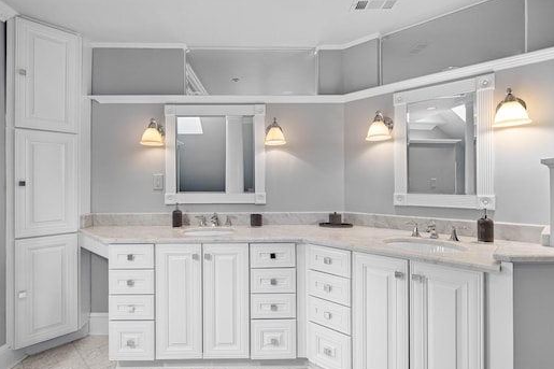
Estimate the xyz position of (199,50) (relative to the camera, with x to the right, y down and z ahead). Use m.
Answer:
(-0.69, -1.19, 2.92)

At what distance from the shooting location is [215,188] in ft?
9.55

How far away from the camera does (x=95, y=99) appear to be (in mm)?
2798

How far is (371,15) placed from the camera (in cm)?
246

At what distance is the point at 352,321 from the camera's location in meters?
2.07

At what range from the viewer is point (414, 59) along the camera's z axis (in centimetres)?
261

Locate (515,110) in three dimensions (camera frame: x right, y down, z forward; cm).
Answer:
(142, -44, 204)

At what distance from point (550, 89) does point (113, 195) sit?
127 inches

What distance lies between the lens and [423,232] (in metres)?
2.53

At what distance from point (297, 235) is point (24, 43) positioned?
2423 mm

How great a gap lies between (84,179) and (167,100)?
964mm

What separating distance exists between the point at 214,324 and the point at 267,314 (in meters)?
0.37

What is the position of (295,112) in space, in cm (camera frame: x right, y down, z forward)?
(16, -64, 297)

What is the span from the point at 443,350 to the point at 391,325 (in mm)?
275

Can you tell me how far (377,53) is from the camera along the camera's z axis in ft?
9.14

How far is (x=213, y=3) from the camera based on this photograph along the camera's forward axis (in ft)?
7.39

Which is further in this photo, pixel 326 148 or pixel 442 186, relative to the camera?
pixel 326 148

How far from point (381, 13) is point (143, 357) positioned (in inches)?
116

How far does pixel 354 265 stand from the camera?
2056mm

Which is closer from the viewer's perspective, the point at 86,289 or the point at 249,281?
the point at 249,281

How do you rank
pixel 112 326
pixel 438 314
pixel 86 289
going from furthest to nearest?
pixel 86 289 → pixel 112 326 → pixel 438 314

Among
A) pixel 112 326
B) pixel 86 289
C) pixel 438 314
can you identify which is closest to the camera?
pixel 438 314

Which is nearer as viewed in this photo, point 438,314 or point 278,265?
point 438,314
